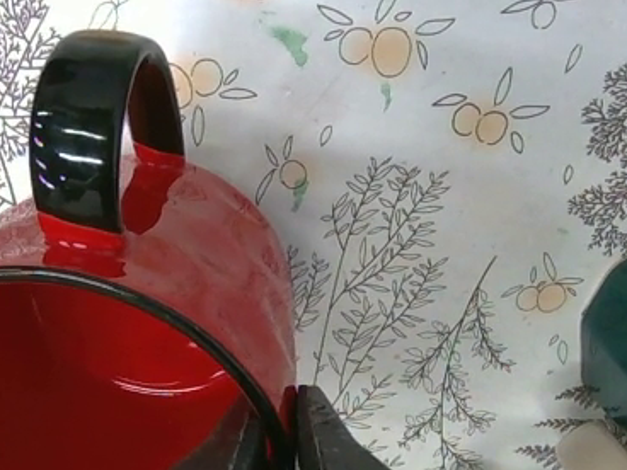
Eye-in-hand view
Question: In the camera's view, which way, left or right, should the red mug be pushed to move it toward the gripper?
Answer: right

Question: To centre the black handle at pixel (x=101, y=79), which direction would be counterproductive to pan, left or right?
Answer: right

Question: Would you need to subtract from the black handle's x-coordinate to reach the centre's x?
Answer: no

